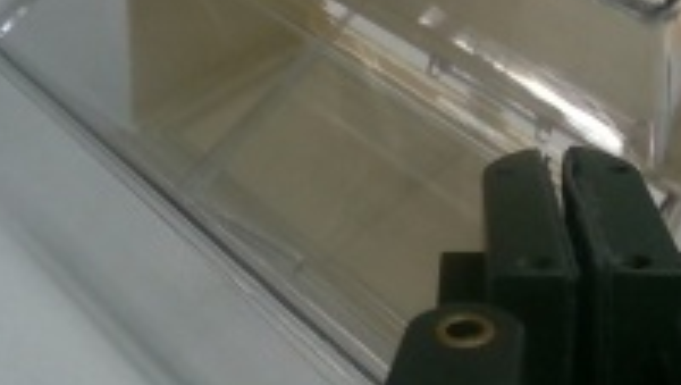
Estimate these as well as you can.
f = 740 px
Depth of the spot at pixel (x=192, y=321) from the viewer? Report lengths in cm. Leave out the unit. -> 32.1
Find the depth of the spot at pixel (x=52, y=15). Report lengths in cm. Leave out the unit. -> 33.3
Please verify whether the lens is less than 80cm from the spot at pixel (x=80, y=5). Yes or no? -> Yes
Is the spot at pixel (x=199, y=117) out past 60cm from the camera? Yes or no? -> No
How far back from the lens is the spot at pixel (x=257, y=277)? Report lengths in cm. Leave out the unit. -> 23.8
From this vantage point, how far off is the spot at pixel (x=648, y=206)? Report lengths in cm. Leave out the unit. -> 8.7
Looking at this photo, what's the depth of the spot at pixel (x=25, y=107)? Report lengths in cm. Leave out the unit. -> 41.9
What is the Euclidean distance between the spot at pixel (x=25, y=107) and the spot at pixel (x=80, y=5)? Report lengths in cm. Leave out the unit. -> 10.0
